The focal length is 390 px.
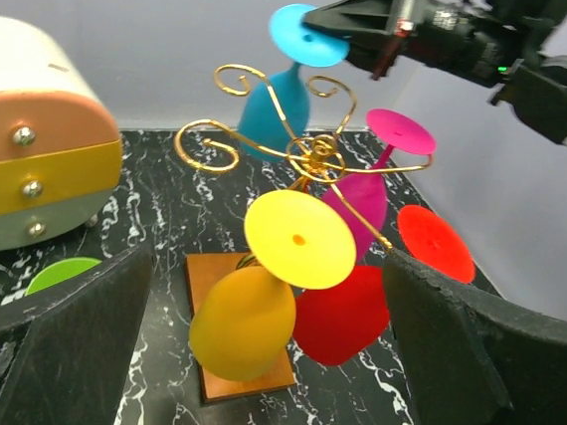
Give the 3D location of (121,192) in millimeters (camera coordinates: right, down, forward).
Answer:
(-274, -34, 650)

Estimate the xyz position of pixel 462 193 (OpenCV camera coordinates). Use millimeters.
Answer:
(418, -45, 925)

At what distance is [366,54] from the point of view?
0.375m

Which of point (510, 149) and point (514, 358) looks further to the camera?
point (510, 149)

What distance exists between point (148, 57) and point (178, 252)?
1.211 feet

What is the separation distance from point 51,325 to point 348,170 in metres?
0.305

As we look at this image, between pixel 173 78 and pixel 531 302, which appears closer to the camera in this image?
pixel 173 78

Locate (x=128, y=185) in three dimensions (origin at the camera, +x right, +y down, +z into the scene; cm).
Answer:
(-26.9, -4.7, 66.6)

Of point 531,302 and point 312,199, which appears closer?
point 312,199

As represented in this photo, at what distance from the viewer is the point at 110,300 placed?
0.110 m

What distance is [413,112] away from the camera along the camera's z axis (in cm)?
102.5

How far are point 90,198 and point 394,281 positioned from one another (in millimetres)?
489

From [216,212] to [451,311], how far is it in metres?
0.623

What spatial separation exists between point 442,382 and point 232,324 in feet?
0.721

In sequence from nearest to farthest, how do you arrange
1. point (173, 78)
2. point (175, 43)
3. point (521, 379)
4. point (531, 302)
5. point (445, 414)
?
1. point (521, 379)
2. point (445, 414)
3. point (175, 43)
4. point (173, 78)
5. point (531, 302)

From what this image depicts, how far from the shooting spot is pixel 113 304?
0.112 m

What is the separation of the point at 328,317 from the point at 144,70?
1.938 feet

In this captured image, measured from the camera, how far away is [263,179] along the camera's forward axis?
0.798 m

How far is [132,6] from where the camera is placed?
0.627 m

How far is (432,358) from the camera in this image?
4.12 inches

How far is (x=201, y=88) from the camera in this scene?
795 mm

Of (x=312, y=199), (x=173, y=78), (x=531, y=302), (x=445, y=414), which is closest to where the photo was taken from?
(x=445, y=414)

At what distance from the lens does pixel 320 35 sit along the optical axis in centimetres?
36.2
